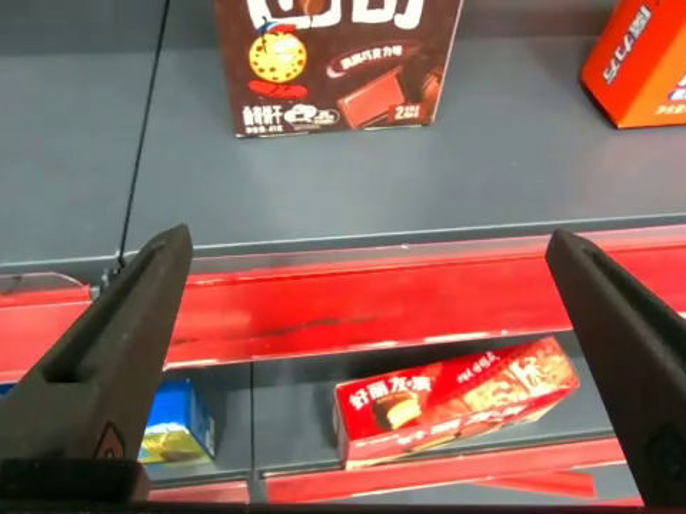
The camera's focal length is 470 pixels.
Question: how far between the blue box at (170, 420) and the red box at (458, 400)
Roughly is fine. Write numbers in words.
Answer: Twenty-seven centimetres.

Question: how long is the thing, the red box at (458, 400)
Roughly is fine. Write numbers in words.
Answer: Twenty-four centimetres.

